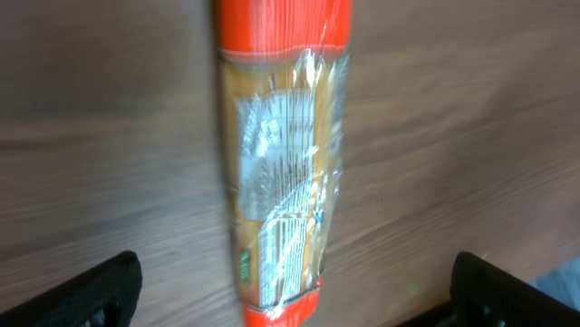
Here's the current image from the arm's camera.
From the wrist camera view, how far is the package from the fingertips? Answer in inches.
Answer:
That's about 4.3 inches.
